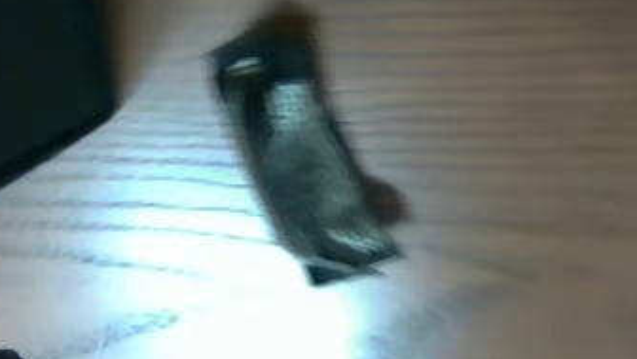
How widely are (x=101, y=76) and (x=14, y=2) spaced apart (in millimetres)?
43

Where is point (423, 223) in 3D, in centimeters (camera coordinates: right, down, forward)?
(3.5, 1.4, 20.4)

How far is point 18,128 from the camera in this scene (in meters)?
0.139

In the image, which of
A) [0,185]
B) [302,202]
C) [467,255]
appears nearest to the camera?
[0,185]

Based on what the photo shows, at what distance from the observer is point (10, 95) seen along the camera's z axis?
0.453 feet

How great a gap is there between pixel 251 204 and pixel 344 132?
0.039 metres

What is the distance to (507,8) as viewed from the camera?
7.16 inches

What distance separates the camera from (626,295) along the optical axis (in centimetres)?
20.9

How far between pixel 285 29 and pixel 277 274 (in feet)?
0.270

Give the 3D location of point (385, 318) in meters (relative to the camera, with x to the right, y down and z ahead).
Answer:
(0.024, 0.049, 0.216)

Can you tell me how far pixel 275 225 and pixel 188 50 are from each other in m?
0.060

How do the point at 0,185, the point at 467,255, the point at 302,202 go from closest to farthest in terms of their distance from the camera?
1. the point at 0,185
2. the point at 302,202
3. the point at 467,255

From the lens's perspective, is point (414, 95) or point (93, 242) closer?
point (414, 95)

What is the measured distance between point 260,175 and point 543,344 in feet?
0.388

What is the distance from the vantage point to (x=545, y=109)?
191mm

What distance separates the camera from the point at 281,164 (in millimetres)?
182

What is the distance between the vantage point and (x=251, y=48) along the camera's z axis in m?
0.182

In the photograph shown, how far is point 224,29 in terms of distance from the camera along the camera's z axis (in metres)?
0.187

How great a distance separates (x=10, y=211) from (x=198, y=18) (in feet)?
0.305

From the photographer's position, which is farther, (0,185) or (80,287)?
(80,287)

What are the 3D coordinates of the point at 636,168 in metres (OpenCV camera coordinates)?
(0.102, -0.004, 0.195)

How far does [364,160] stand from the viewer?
0.651 ft

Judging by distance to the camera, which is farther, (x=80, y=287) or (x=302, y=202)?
(x=80, y=287)
